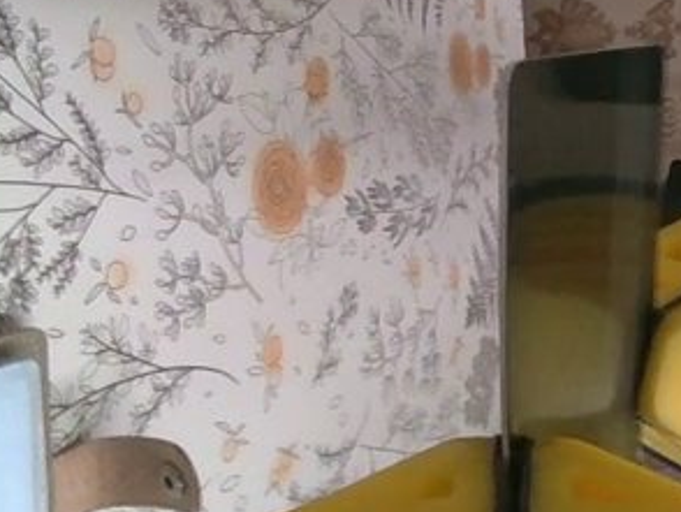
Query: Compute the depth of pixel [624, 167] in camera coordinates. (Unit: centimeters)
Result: 10.6 cm
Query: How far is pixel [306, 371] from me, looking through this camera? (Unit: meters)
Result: 0.399 m
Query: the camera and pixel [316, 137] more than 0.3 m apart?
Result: yes
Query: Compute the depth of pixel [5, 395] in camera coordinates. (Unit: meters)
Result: 0.250 m
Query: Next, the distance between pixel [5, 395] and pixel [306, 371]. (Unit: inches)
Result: 6.5 in
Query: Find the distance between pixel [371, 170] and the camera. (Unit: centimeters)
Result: 44.7 cm
